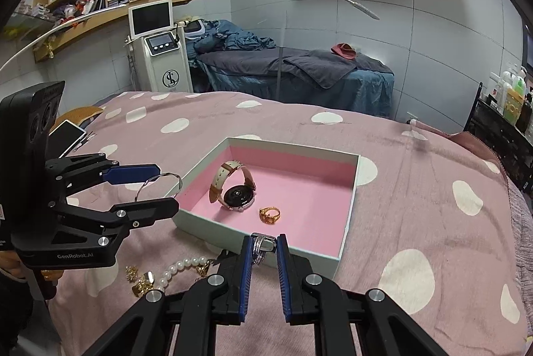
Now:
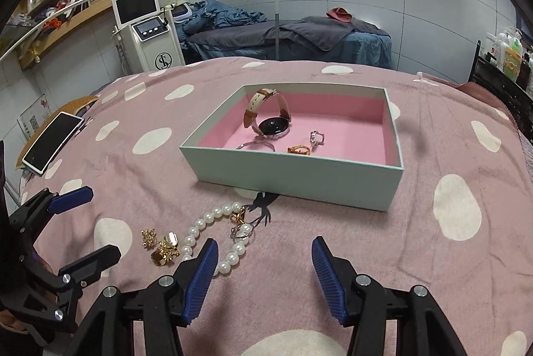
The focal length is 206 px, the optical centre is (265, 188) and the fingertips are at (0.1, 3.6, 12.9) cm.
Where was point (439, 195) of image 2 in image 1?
[389, 270]
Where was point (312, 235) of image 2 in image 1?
[258, 295]
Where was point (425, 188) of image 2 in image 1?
[376, 263]
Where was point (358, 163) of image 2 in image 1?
[299, 250]
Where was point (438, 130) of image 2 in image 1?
[413, 194]
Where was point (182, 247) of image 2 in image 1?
[157, 286]
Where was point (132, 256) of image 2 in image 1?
[117, 286]
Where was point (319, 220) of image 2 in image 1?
[267, 283]
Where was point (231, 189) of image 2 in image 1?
[202, 242]
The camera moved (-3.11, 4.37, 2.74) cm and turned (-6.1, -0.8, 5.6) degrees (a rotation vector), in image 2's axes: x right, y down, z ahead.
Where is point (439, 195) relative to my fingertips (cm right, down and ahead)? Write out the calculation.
Match in image 1: (389, 270)
Lens distortion: too large to triangulate
Estimated depth ≈ 14.0 cm
Right of the camera ≈ 16.1 cm
Down from the camera ≈ 0.7 cm
From the fingertips = (right, down, depth) - fingertips = (16.1, 0.7, 14.0) - (0.1, 3.6, 12.9) = (16.0, -2.9, 1.1) cm
Is that point where the fingertips would close? no
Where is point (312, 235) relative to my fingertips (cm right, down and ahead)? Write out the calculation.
Match in image 1: (258, 295)
Lens distortion: large, but it has little effect on this depth
Without the rotation = (258, 295) rotated by (6.1, 0.8, -5.6) degrees = (270, 269)
Parallax in x = 270 - 312 = -42 px
Pixels from centre = 270 - 265 = 5 px
Depth = (focal length × move right - pixels from centre × move ahead) / parallax = (206 × (-3.11) - 5 × 2.74) / (-42) = (-640.66 - 13.7) / (-42) = -654.36 / (-42) = 15.6 cm
Right of the camera ≈ 3.7 cm
Down from the camera ≈ 3.7 cm
From the fingertips = (right, down, depth) - fingertips = (3.7, 3.7, 15.6) - (0.1, 3.6, 12.9) = (3.6, 0.1, 2.7) cm
Is that point where the fingertips would close? no
